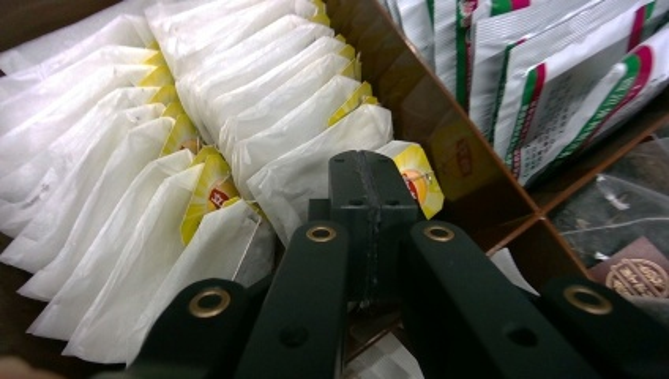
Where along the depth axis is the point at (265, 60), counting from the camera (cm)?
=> 11.1 cm
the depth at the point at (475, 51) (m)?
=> 0.103 m
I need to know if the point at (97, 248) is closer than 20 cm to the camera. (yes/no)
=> Yes
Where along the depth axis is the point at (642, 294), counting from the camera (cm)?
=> 9.5 cm
